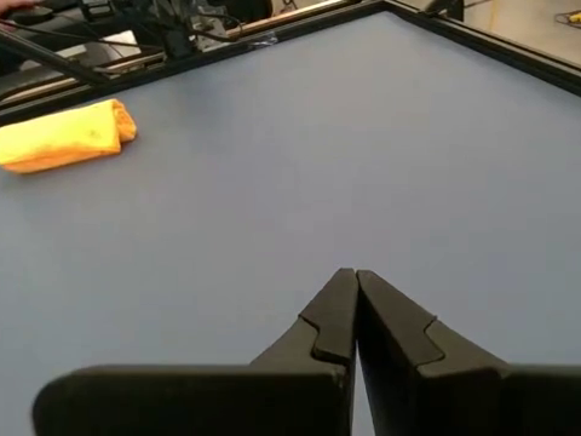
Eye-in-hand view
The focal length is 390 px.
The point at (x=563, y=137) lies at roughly 32.2 centimeters from the camera.
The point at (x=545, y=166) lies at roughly 29.9 centimeters from the camera.
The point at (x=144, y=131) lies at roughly 52.8 centimeters from the camera.
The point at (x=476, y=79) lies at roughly 44.1 centimeters from the camera.
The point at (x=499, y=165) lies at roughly 31.4 centimeters from the camera.
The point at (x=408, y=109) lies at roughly 41.9 centimeters from the camera.
